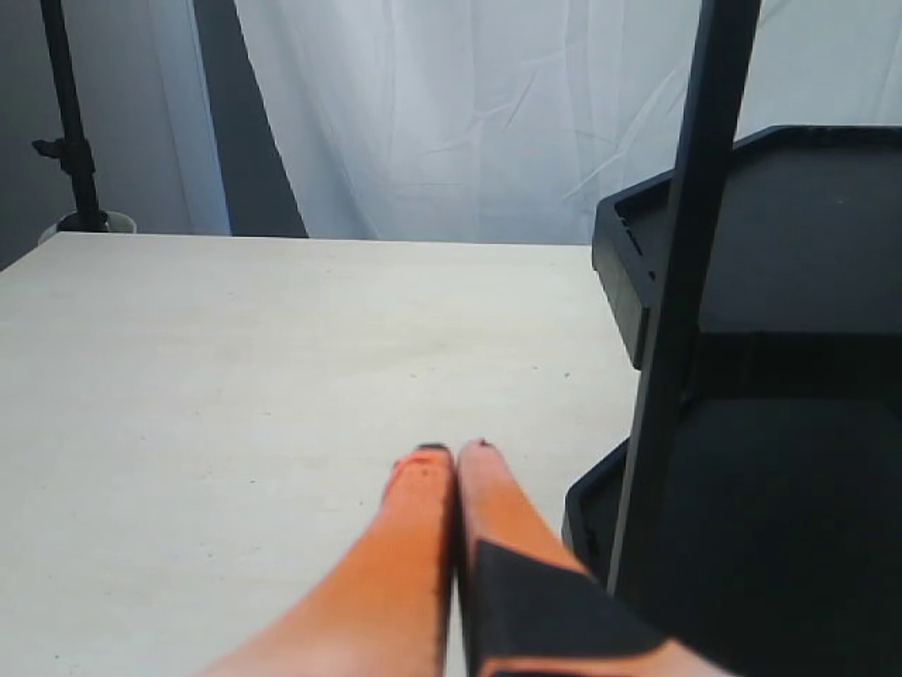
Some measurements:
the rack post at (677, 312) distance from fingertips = 9.7 centimeters
